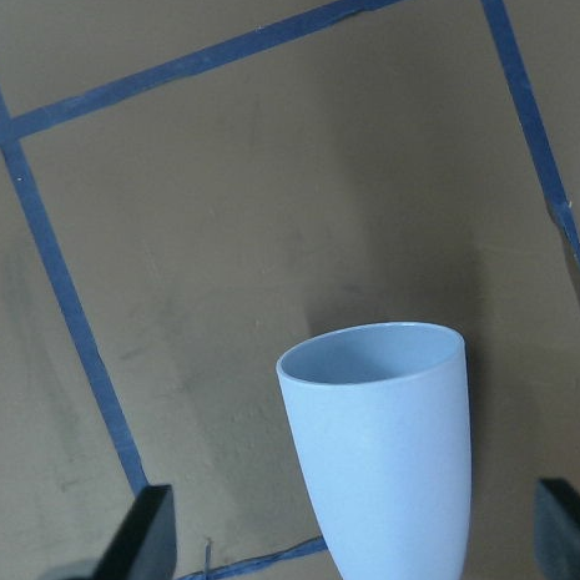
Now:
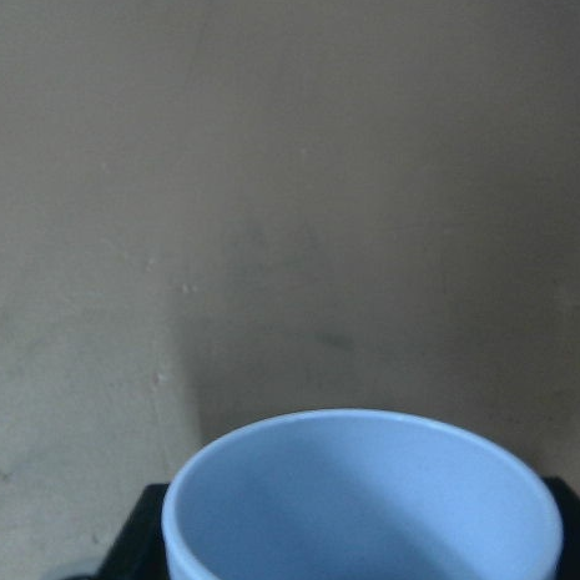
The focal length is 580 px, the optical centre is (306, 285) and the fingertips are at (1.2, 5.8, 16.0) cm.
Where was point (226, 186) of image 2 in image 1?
[277, 212]
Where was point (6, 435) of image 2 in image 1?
[178, 366]
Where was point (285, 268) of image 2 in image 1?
[316, 252]
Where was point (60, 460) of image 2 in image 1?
[209, 376]
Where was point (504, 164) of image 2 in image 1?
[428, 173]
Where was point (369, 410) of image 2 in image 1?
[375, 323]
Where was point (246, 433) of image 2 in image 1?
[308, 342]
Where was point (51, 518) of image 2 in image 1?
[208, 409]
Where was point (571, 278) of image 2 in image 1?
[478, 232]
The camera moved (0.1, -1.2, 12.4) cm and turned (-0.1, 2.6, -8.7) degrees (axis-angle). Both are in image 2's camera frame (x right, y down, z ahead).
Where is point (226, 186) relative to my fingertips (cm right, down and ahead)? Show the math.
In image 1: (277, 212)
Lens distortion: small, but the shift is too small to rely on once the turn is undone
Depth by eye: about 15.3 cm
Right of the camera = (x - centre x) * depth / focal length = (226 - 306) * 15.3 / 580 = -2.1 cm
Down from the camera = (y - centre y) * depth / focal length = (186 - 285) * 15.3 / 580 = -2.6 cm
From the fingertips = (right, down, depth) - fingertips = (-2.1, -2.6, 15.3) - (1.2, 5.8, 16.0) = (-3.3, -8.4, -0.7) cm
Would closing now pinch that exact spot? no
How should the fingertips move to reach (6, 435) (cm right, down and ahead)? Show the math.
In image 1: (178, 366)
Lens distortion: small
With the camera's turn undone = (178, 366) rotated by (0.1, -2.6, 8.7) degrees = (139, 343)
Shift in x = 139 - 6 = 133 px
Pixels from centre = 139 - 306 = -167 px
Depth = (focal length * move right - pixels from centre * move ahead) / shift = (580 * 0.1 - (-167) * 12.4) / 133 = (58 - (-2070.8)) / 133 = 2128.8 / 133 = 16.0 cm
Right of the camera = (x - centre x) * depth / focal length = (6 - 306) * 16.0 / 580 = -8.3 cm
Down from the camera = (y - centre y) * depth / focal length = (435 - 285) * 16.0 / 580 = 4.1 cm
From the fingertips = (right, down, depth) - fingertips = (-8.3, 4.1, 16.0) - (1.2, 5.8, 16.0) = (-9.5, -1.7, 0.0) cm
Would closing now pinch that exact spot? no
